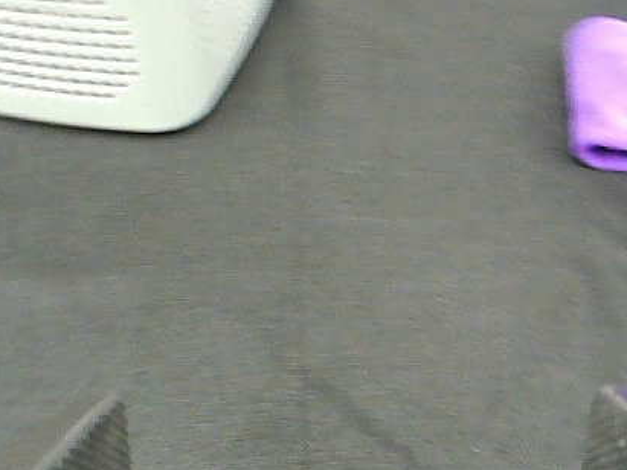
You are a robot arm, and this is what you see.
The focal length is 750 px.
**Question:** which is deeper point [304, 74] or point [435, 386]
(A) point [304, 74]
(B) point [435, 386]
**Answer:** (A) point [304, 74]

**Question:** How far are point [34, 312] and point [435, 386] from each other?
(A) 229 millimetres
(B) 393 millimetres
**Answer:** (A) 229 millimetres

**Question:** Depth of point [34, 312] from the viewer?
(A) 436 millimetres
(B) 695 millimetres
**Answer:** (A) 436 millimetres

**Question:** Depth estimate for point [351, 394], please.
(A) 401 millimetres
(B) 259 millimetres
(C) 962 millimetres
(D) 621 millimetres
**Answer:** (A) 401 millimetres

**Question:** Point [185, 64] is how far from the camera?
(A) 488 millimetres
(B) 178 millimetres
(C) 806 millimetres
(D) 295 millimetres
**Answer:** (A) 488 millimetres

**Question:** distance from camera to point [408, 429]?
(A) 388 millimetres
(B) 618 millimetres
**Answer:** (A) 388 millimetres

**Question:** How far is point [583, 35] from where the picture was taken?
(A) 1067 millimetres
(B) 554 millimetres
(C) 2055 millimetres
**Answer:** (B) 554 millimetres

